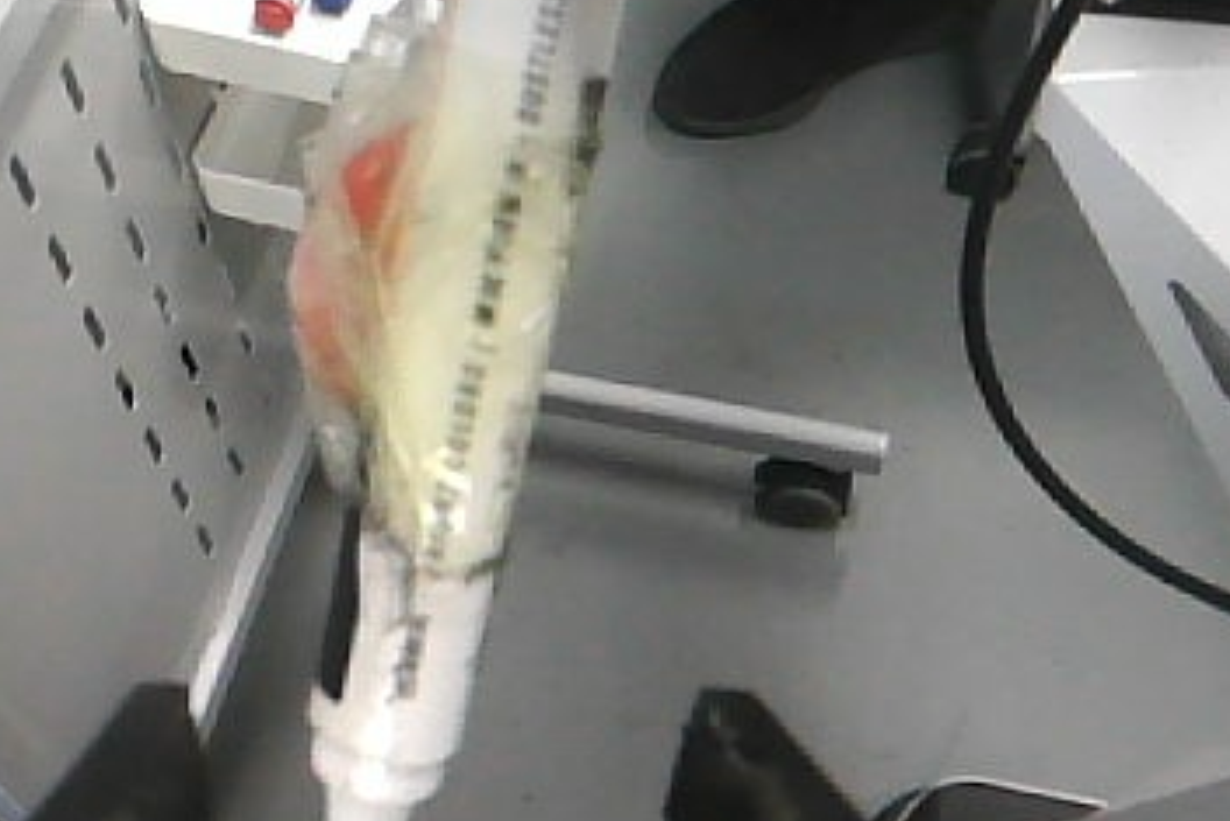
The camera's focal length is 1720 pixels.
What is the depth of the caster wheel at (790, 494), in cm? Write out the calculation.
Physical span ≈ 6.4 cm
Edges: (757, 489), (850, 503)
Span in the image = √((850 − 757)² + (503 − 489)²) = 94 px
Depth = focal length × physical span ÷ span in the image = 1720 × 6.4 ÷ 94 = 117.1 cm
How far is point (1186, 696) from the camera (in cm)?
112.6
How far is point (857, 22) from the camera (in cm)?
141.9
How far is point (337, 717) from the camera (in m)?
0.151
